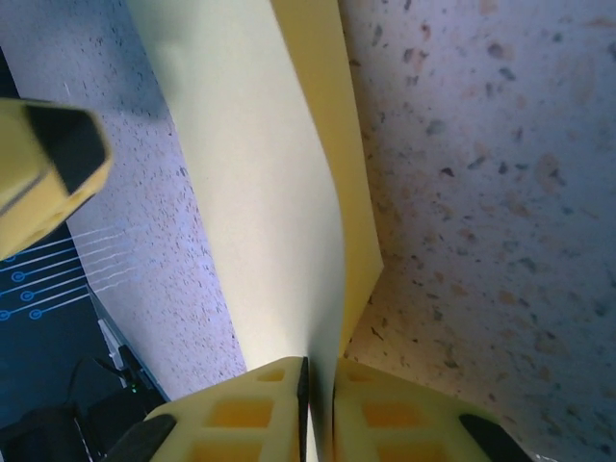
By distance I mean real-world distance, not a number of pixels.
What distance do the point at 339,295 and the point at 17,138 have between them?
0.270 ft

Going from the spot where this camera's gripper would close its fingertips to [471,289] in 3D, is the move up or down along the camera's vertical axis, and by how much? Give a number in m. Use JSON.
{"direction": "up", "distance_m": 0.024}

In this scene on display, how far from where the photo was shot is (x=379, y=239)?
0.086 meters

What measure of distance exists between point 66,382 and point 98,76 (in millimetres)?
690

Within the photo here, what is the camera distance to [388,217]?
0.082m

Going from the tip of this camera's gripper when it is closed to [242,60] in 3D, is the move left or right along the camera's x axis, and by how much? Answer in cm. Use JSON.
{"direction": "left", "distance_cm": 1.9}

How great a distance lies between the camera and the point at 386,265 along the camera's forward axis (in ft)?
0.287

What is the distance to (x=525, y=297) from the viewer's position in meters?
0.064

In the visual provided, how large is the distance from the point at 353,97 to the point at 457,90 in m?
0.023

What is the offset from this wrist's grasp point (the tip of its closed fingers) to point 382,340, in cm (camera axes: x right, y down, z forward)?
(1.8, -0.7, 0.4)

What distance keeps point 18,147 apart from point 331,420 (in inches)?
3.62

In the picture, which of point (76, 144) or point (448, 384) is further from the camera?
point (76, 144)

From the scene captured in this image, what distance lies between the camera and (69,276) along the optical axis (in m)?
0.650

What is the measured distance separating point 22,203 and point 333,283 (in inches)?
3.95

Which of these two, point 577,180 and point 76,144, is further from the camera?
point 76,144

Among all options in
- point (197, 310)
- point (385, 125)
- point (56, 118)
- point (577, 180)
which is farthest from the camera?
point (197, 310)

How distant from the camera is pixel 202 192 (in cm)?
14.9

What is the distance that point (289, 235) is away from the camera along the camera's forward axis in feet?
0.357

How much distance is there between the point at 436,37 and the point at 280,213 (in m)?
0.061

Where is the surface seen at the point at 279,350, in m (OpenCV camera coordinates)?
(-0.011, 0.043, 0.139)

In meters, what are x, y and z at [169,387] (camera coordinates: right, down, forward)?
(-0.135, 0.147, 0.361)

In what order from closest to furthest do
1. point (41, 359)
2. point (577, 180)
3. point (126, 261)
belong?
point (577, 180)
point (126, 261)
point (41, 359)

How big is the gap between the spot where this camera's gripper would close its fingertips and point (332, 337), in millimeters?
10

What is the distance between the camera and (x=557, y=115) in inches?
2.06

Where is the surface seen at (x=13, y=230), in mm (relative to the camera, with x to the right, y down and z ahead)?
(-96, -1, 121)

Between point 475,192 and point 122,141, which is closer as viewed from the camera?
point 475,192

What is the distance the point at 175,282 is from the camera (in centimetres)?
22.7
